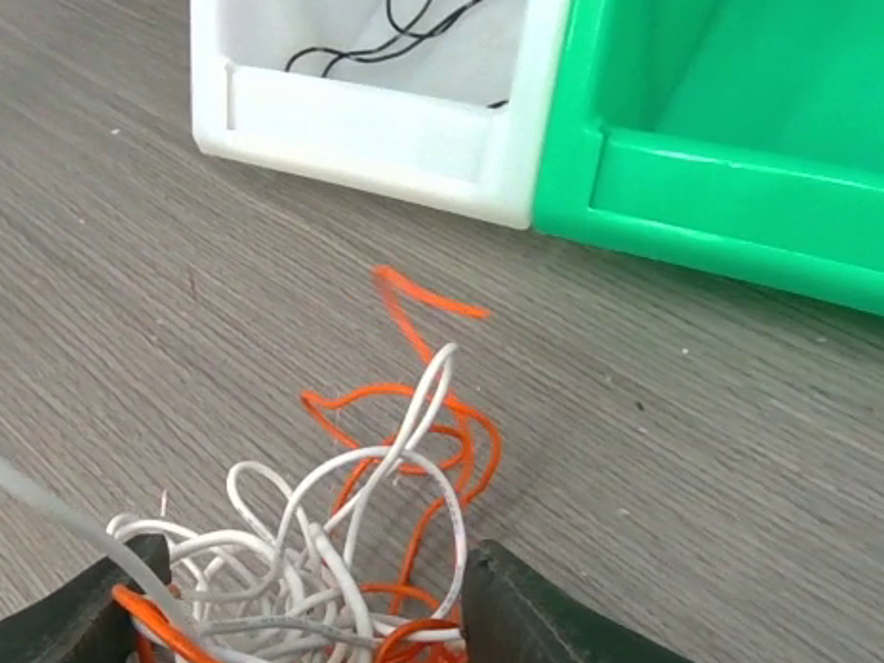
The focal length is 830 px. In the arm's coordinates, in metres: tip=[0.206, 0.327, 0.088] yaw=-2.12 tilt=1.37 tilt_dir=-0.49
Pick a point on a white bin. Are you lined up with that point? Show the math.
White bin: pixel (389, 128)
Spot straight below the gripper: (405, 658)
Gap right in the picture ≈ 0.014 m
Gap up in the picture ≈ 0.139 m
Picture right, in the arm's axes = (cos(yaw), sin(yaw)) = (cos(-2.12), sin(-2.12)) = (-0.522, -0.853)
Picture up, in the arm's axes = (-sin(yaw), cos(yaw)) = (0.853, -0.522)
Move = gap right · picture right + gap up · picture up = 0.014 · (-0.522, -0.853) + 0.139 · (0.853, -0.522) = (0.111, -0.085) m
Goal = tip + move = (0.206, 0.327) + (0.111, -0.085) = (0.317, 0.242) m
Distance to move = √(0.111² + (-0.085)²) = 0.140 m
Lined up (within 0.02 m)? 0.140 ≥ 0.02, so no
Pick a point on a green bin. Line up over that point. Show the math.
Green bin: pixel (856, 147)
Spot straight below the gripper: (405, 658)
Gap right in the picture ≈ 0.138 m
Gap up in the picture ≈ 0.129 m
Picture right, in the arm's axes = (cos(yaw), sin(yaw)) = (cos(-2.12), sin(-2.12)) = (-0.522, -0.853)
Picture up, in the arm's axes = (-sin(yaw), cos(yaw)) = (0.853, -0.522)
Move = gap right · picture right + gap up · picture up = 0.138 · (-0.522, -0.853) + 0.129 · (0.853, -0.522) = (0.038, -0.185) m
Goal = tip + move = (0.206, 0.327) + (0.038, -0.185) = (0.244, 0.142) m
Distance to move = √(0.038² + (-0.185)²) = 0.189 m
Lined up before moving (within 0.02 m)? 0.189 ≥ 0.02, so no
